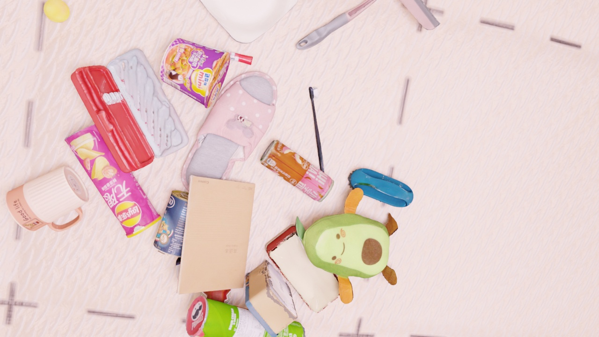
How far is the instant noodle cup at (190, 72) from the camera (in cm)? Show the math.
Opposite edges: (162, 60), (223, 82)
Physical size across the view ≈ 11.9 cm
Size in the image = √((223 - 162)² + (82 - 60)²) = 65 px
Focal length ≈ 430 px
Distance from the camera = focal length × physical size / size in the image = 430 × 11.9 / 65 = 78.7 cm
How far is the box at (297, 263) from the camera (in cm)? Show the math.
Opposite edges: (276, 235), (330, 303)
Physical size across the view ≈ 17.6 cm
Size in the image = √((330 - 276)² + (303 - 235)²) = 87 px
Distance from the camera = focal length × physical size / size in the image = 430 × 17.6 / 87 = 87.0 cm
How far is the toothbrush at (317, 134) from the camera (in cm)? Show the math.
Opposite edges: (310, 87), (321, 171)
Physical size across the view ≈ 17.4 cm
Size in the image = √((321 - 310)² + (171 - 87)²) = 85 px
Distance from the camera = focal length × physical size / size in the image = 430 × 17.4 / 85 = 88.0 cm
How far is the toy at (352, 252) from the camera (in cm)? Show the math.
Opposite edges: (349, 193), (396, 283)
Physical size across the view ≈ 20.1 cm
Size in the image = √((396 - 349)² + (283 - 193)²) = 102 px
Distance from the camera = focal length × physical size / size in the image = 430 × 20.1 / 102 = 84.7 cm
